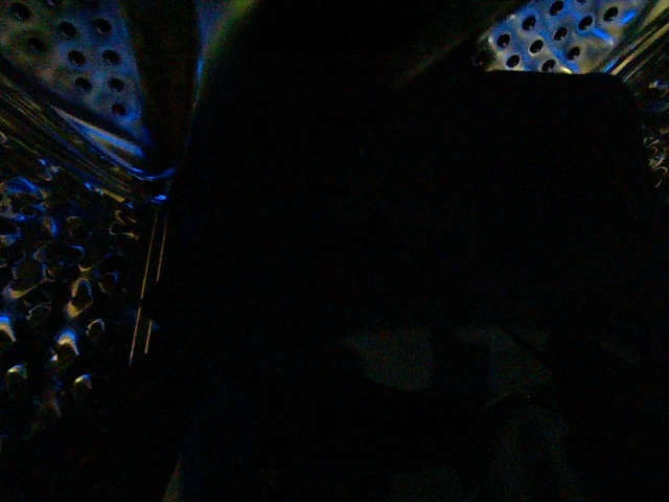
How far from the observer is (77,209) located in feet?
0.823

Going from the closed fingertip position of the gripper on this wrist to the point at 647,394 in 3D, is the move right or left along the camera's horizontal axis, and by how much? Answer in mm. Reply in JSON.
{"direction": "right", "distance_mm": 47}

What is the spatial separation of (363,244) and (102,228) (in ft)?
0.547

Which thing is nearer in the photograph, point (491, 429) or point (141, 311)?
point (491, 429)

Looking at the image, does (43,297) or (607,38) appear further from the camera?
(607,38)

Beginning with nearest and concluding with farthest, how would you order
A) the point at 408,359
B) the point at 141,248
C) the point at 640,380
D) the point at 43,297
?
the point at 640,380 < the point at 408,359 < the point at 43,297 < the point at 141,248

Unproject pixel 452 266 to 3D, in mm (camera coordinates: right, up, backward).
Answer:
(53, -4, -189)

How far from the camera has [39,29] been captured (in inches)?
8.57

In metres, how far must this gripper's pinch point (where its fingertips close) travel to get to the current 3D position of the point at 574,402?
0.046

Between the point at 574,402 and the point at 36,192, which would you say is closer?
the point at 574,402

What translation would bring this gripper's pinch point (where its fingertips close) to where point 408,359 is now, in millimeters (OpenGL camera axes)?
(20, -23, -69)

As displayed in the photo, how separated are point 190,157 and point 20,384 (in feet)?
0.508

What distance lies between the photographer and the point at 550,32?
0.300 metres

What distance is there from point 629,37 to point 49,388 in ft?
1.400

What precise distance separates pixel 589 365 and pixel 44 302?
23.6cm

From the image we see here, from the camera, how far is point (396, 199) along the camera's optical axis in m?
0.214

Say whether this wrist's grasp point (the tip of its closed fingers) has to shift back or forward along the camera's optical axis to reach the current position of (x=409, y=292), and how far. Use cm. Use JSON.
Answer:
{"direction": "forward", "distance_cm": 8.5}

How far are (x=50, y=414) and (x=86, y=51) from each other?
0.626ft

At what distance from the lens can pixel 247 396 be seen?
0.182 meters

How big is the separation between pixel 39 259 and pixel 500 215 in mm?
237

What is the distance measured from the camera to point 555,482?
168 mm

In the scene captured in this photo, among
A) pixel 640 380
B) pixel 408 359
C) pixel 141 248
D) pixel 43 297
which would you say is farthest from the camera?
pixel 141 248

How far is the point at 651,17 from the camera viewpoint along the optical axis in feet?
0.952

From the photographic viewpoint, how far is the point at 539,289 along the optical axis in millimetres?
179

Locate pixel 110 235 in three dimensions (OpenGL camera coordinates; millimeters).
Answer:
(-140, 13, -259)

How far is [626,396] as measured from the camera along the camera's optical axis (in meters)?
0.077

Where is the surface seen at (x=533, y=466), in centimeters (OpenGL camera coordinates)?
(8.3, -8.8, -17.2)
